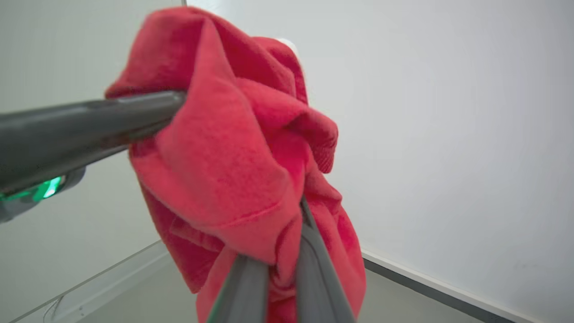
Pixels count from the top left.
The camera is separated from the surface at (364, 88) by 0.552 meters.
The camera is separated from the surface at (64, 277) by 0.544 meters.
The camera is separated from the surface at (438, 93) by 0.458 meters.
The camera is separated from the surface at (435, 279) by 0.615 meters.
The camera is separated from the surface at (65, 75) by 0.495 meters.
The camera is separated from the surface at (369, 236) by 0.711 meters.
